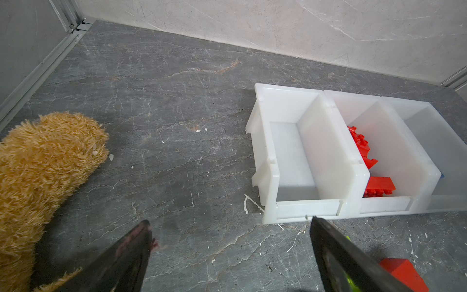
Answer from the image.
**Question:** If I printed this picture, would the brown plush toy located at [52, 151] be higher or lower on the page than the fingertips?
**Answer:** higher

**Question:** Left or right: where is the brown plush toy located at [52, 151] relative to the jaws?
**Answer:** left

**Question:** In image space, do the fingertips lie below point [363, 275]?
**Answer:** no

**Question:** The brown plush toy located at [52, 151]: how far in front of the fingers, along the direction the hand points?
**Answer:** 2.6 inches

